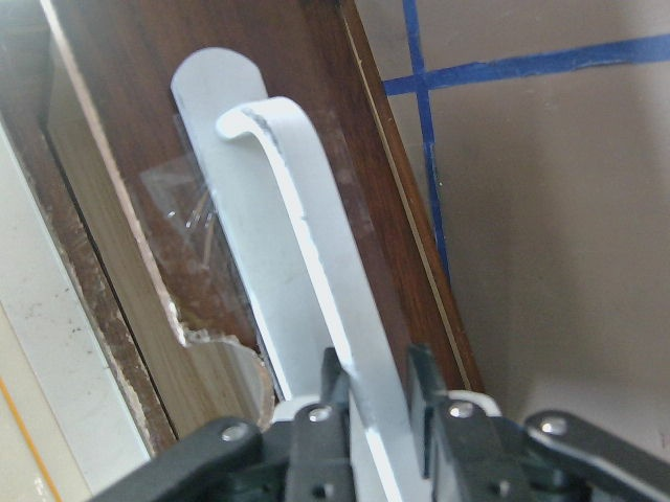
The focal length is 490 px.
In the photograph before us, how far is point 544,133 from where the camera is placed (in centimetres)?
23.9

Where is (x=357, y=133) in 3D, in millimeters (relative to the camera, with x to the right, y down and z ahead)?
(8, -70, 297)

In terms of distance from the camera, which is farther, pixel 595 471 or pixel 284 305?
pixel 284 305

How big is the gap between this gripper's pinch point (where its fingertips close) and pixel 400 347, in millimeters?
139

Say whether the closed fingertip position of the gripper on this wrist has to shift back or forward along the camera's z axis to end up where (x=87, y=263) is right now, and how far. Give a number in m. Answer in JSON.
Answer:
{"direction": "forward", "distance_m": 0.056}

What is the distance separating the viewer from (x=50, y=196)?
0.212 m

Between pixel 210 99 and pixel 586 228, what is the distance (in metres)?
0.190

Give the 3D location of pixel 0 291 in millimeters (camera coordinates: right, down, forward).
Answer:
(-142, 17, 203)

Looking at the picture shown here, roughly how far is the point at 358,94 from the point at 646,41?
15.5cm

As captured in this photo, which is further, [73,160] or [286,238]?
[73,160]

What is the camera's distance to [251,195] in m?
0.144

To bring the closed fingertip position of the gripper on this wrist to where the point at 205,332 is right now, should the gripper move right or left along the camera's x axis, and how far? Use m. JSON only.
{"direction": "left", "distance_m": 0.051}

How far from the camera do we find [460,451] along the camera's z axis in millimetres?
90

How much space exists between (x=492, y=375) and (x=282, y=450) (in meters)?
0.262

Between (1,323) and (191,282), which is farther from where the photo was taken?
(1,323)

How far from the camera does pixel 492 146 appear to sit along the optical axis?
26.5 cm

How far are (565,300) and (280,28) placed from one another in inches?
7.96

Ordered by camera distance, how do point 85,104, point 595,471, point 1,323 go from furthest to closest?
1. point 1,323
2. point 85,104
3. point 595,471

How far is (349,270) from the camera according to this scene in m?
0.129

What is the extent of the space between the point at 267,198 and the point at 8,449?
161 mm

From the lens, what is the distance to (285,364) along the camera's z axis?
14.6 cm

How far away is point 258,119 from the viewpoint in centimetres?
12.5

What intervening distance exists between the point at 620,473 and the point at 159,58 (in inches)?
5.84

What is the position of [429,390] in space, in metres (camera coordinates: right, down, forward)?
(0.022, 0.035, 0.123)

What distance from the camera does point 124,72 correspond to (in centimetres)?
13.3

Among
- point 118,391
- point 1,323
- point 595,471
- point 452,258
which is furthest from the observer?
point 452,258

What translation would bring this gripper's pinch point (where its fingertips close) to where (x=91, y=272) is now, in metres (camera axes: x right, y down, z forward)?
(-0.123, -0.028, 0.057)
